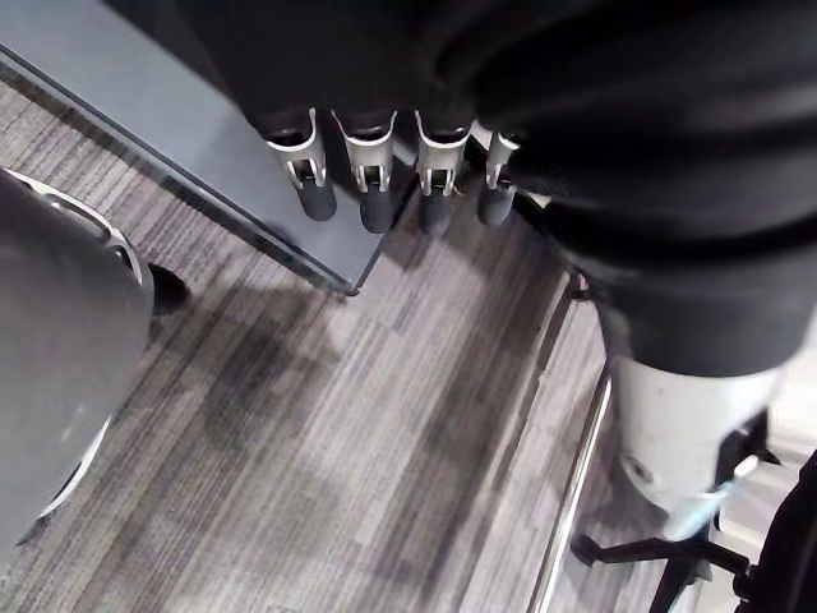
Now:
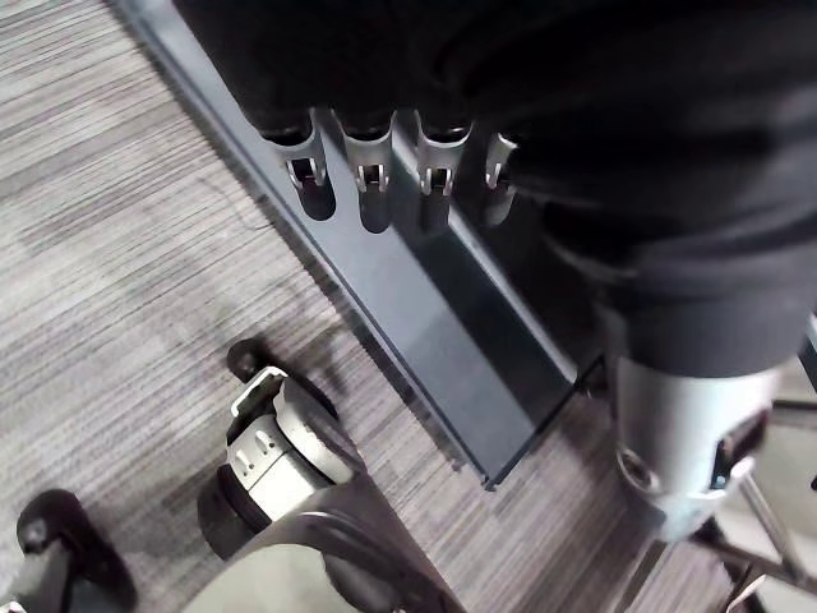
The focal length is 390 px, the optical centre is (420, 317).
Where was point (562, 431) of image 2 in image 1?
[441, 238]
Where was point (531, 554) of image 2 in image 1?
[441, 354]
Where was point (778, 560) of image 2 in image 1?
hidden
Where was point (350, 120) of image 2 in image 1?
on the gripper
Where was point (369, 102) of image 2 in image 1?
on the gripper
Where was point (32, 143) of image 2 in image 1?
out of view
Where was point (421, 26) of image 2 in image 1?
on the gripper
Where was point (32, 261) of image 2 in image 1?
out of view
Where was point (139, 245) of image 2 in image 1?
out of view
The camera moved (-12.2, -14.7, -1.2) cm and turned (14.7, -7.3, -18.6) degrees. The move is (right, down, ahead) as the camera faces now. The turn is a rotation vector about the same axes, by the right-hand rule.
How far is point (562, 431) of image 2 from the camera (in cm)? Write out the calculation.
Match in image 1: (441, 238)
Lens distortion: small
Corrected for the turn = (441, 238) rotated by (-14.7, 7.3, 18.6) degrees = (498, 356)
Disparity in y = 356 - 431 = -75 px
Pixels from centre = 356 - 317 = 39 px
Depth = (focal length * move down - pixels from centre * move ahead) / disparity = (390 * (-14.7) - 39 * (-1.2)) / (-75) = (-5733 - (-46.8)) / (-75) = -5686.2 / (-75) = 75.8 cm
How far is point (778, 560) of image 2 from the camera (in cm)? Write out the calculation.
Match in image 1: hidden, so can't triangulate
Depth by eye: about 69.3 cm
